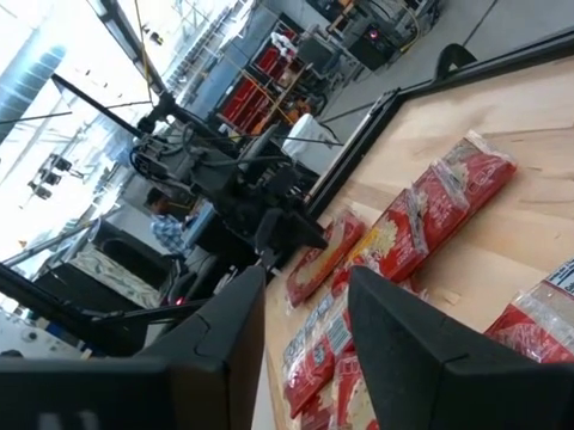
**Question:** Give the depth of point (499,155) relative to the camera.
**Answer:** 43 centimetres.

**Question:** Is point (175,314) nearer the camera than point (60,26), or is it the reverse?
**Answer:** Point (175,314).

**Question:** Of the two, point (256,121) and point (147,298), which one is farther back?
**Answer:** Point (256,121).

